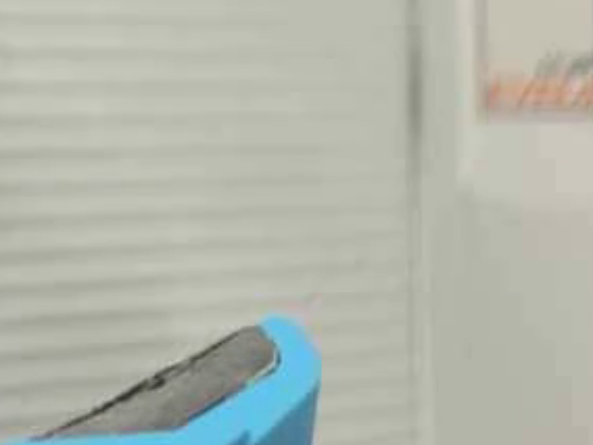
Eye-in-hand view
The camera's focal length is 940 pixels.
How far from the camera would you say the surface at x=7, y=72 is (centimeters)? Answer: ~20.2 cm
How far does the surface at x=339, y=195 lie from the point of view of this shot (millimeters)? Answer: ~239 mm
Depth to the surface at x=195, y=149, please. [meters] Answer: ~0.222 m
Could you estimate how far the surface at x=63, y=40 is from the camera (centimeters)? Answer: ~20.7 cm
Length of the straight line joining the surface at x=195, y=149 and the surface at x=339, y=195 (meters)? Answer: ~0.040 m
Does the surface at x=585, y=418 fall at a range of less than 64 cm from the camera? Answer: yes
